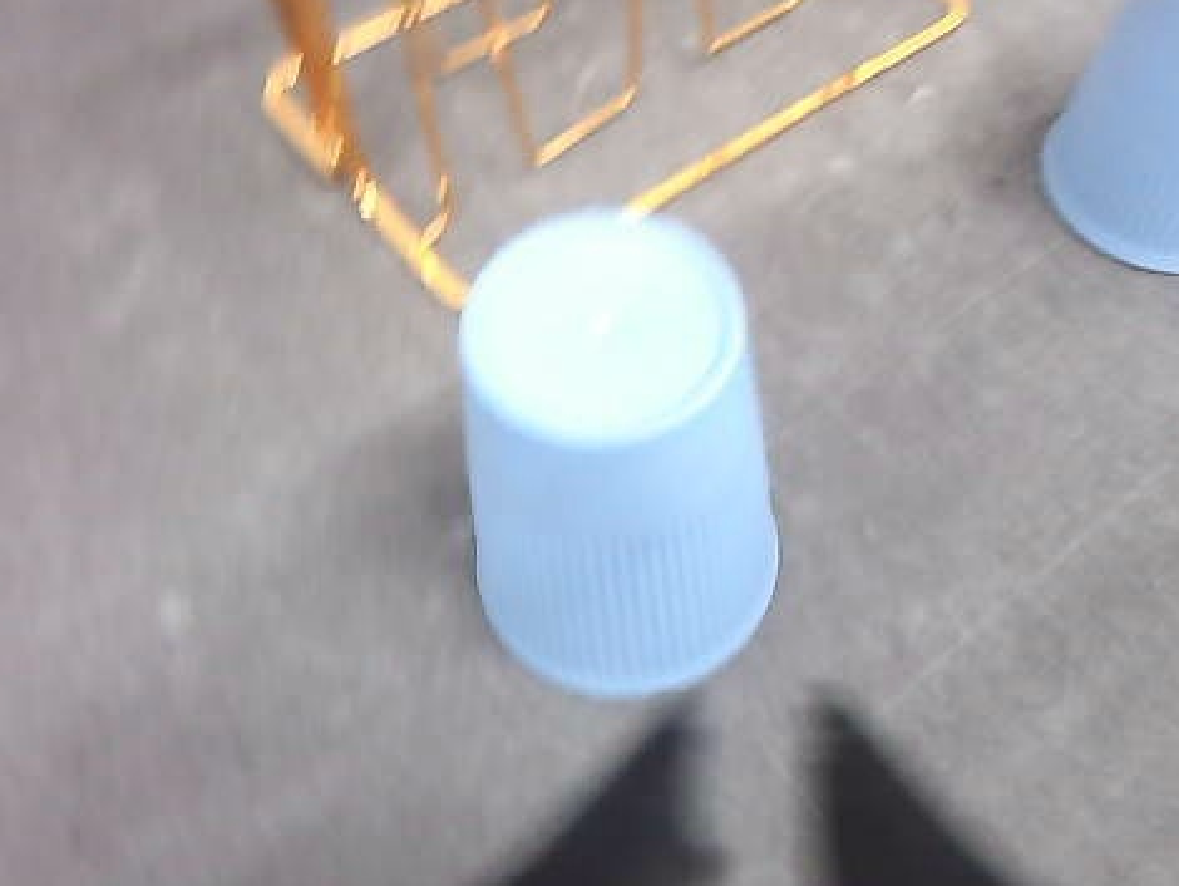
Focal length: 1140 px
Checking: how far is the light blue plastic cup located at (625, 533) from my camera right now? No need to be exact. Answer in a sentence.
In this image, the depth of the light blue plastic cup located at (625, 533) is roughly 24 cm.

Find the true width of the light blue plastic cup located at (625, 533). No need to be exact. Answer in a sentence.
Side to side, the width of the light blue plastic cup located at (625, 533) is about 7 cm.

